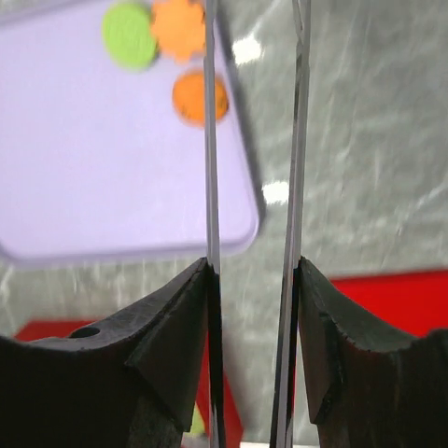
> For the orange cookie at (179,19), the stationary target, which direction must the lilac tray at (82,163) be moved horizontally in the image? Return JSON.
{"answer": "right"}
> Is the gripper located right or left of the green cookie at (130,42) in the camera view? Return JSON.
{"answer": "right"}
> In the direction the gripper is pointing, would moving 4 in take the fingertips beyond the lilac tray at (82,163)? Return JSON.
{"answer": false}
> Compared to the orange cookie at (179,19), which way vertically is the lilac tray at (82,163) in the image, down or up? Return JSON.
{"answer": "down"}
> If the robot picked up the lilac tray at (82,163), which way would it have to carry it in the image to reach the green cookie at (130,42), down or up? Return JSON.
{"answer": "up"}
